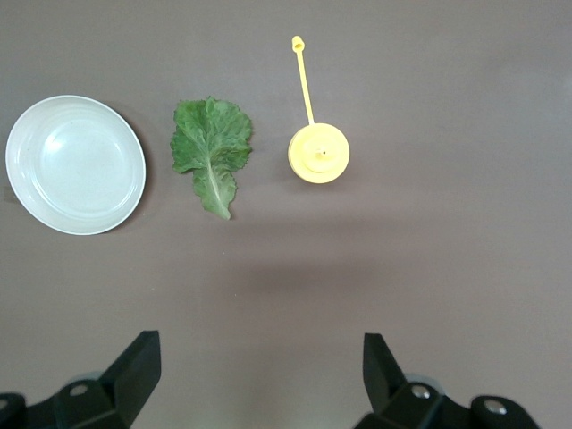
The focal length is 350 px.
**Question:** What's the distance from my viewpoint to the surface at 298,298? (Unit: m) Digits only.
**Answer:** 0.552

**Question:** Tell me how far into the scene the lettuce at 213,150 sits, measured from the camera. (Unit: m) Digits only.
**Answer:** 0.494

**Question:** Is the surface at 298,315 less than 1m away from where the picture was taken? Return a boolean.
**Answer:** True

**Question:** What depth would a depth sensor at the camera report for the surface at 324,50? (Unit: m) Digits only.
**Answer:** 0.489

**Question:** How much distance lies between the surface at 82,188 and the lettuce at 213,150, point to point? (Unit: m) Digits only.
**Answer:** 0.208

**Question:** Where along the depth axis is the surface at 447,284, counting from the camera? (Unit: m) Digits only.
**Answer:** 0.551

**Question:** What's the as-the-crow-flies distance from the surface at 248,338 to the surface at 62,63? (Unit: m) Digits only.
**Answer:** 0.496

